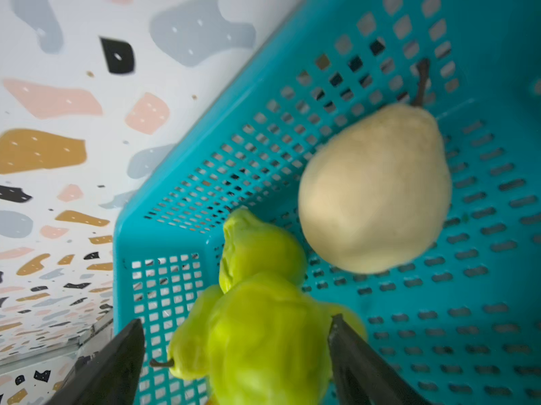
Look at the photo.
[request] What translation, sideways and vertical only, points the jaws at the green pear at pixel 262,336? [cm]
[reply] right by 1.3, down by 2.7
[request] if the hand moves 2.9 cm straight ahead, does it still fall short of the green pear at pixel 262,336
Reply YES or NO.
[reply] NO.
